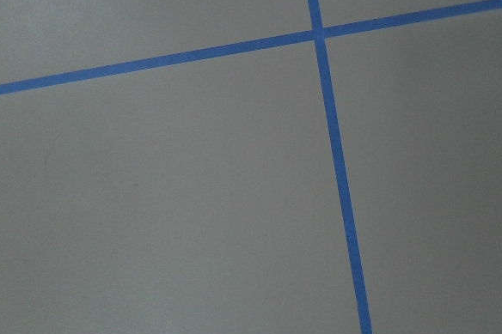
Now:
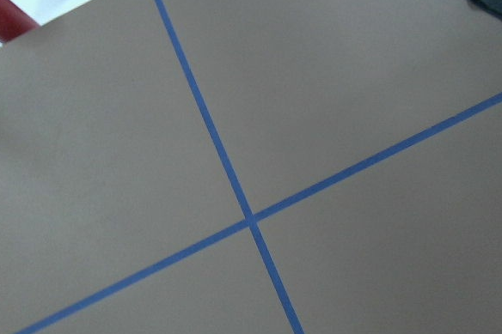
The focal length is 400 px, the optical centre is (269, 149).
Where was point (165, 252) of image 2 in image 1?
[205, 41]
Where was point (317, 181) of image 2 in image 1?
[414, 10]
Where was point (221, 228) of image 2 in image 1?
[280, 33]
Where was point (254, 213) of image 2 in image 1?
[324, 26]
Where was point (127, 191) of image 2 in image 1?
out of view
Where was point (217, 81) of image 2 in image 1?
out of view
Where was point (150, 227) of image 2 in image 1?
[193, 7]
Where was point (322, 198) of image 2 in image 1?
[413, 33]
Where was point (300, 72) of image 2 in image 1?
out of view
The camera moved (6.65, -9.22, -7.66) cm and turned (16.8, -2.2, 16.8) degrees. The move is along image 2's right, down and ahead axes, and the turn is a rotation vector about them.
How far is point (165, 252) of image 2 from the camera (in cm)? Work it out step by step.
Match in image 1: (205, 41)
Lens distortion: small
Without the rotation = (205, 41) rotated by (-16.8, 2.2, -16.8) degrees = (211, 179)
Disparity in y = 179 - 252 = -73 px
Pixels from centre = 179 - 149 = 30 px
Depth = (focal length * move down - pixels from centre * move ahead) / disparity = (400 * (-9.22) - 30 * (-7.66)) / (-73) = (-3688 - (-229.8)) / (-73) = -3458.2 / (-73) = 47.4 cm
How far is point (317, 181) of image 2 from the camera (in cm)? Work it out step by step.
Match in image 1: (414, 10)
Lens distortion: small
Without the rotation = (414, 10) rotated by (-16.8, 2.2, -16.8) degrees = (393, 95)
Disparity in y = 95 - 181 = -86 px
Pixels from centre = 95 - 149 = -54 px
Depth = (focal length * move down - pixels from centre * move ahead) / disparity = (400 * (-9.22) - (-54) * (-7.66)) / (-86) = (-3688 - 413.64) / (-86) = -4101.64 / (-86) = 47.7 cm
